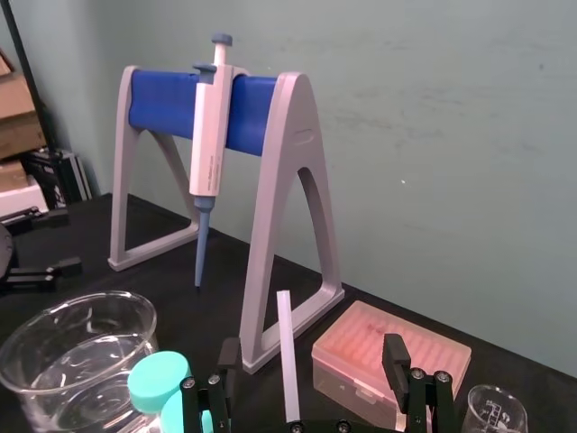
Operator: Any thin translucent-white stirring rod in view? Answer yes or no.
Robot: yes
